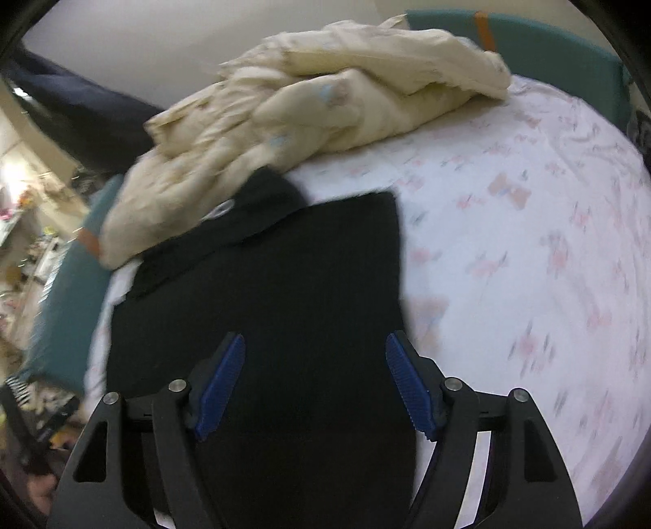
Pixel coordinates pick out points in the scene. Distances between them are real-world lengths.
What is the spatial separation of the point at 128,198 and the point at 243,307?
0.44m

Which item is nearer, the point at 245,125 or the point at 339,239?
the point at 339,239

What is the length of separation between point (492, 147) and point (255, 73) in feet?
1.55

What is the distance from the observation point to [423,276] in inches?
8.51

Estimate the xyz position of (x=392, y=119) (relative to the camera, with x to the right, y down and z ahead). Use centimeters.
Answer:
(12.1, -24.2, 33.7)

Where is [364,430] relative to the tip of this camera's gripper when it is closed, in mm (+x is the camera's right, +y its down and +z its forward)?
(35, 82, 27)

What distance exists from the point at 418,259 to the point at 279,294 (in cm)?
14.5

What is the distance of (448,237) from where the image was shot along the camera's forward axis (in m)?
0.23

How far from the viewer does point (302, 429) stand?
170 millimetres

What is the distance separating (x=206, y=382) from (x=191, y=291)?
0.28m

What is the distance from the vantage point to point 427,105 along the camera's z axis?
1.050ft

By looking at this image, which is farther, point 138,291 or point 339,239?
point 138,291

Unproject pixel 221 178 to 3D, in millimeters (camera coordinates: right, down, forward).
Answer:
(-188, -182, 449)

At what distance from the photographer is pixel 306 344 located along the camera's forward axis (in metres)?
0.22

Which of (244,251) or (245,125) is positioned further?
(245,125)

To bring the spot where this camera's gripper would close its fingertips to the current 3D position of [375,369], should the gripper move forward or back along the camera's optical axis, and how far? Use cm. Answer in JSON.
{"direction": "forward", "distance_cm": 5.5}

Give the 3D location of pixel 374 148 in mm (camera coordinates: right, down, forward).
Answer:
(94, -195, 360)

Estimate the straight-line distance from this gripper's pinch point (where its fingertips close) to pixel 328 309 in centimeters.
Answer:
10.2

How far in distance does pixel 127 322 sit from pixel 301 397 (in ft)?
1.23

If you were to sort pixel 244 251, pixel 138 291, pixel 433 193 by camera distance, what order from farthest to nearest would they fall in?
pixel 138 291, pixel 244 251, pixel 433 193

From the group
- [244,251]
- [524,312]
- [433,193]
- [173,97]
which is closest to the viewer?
[524,312]

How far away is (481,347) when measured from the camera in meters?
0.16

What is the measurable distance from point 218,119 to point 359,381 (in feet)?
1.77

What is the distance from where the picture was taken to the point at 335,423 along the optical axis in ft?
0.54

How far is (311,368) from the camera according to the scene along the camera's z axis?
0.20 m

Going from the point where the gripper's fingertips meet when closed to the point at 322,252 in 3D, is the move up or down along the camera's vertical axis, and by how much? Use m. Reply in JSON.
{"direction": "up", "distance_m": 0.055}

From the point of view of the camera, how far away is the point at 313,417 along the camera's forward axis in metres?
0.17
